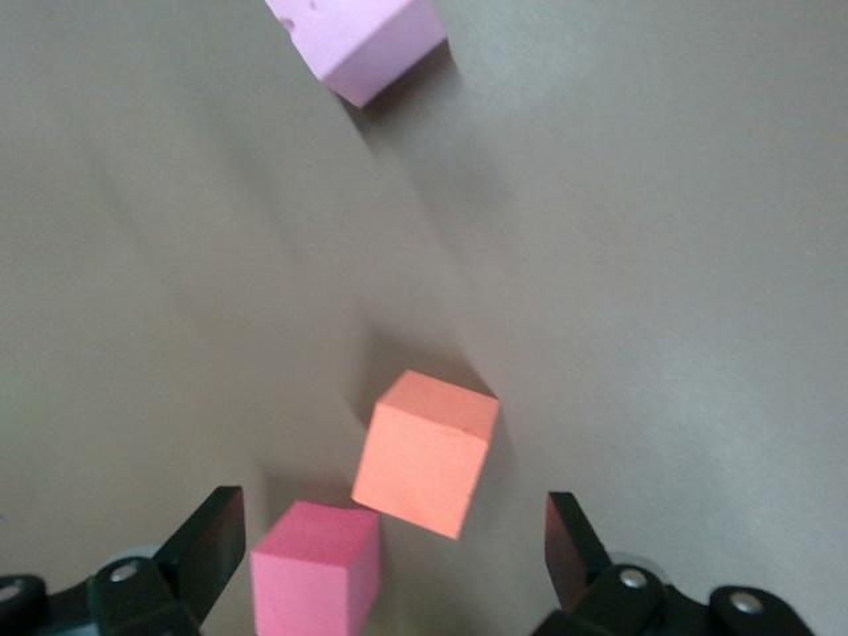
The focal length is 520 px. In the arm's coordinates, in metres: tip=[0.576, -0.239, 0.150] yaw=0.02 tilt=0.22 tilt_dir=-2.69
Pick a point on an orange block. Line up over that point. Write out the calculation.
Orange block: pixel (427, 451)
Spot straight below the gripper: (453, 399)
Gap right in the image ≈ -0.010 m
Gap up in the image ≈ -0.020 m
Image right, in the arm's axes = (cos(yaw), sin(yaw)) = (cos(0.02), sin(0.02)) = (1.000, 0.020)
Image up, in the arm's axes = (-sin(yaw), cos(yaw)) = (-0.020, 1.000)
Move = gap right × image right + gap up × image up = -0.010 × (1.000, 0.020) + (-0.020) × (-0.020, 1.000) = (-0.010, -0.020) m
New position = tip + move = (0.576, -0.239) + (-0.010, -0.020) = (0.566, -0.259) m
Distance to move = √((-0.010)² + (-0.020)²) = 0.022 m
Lined up before the move (within 0.02 m)? 0.022 ≥ 0.02, so no
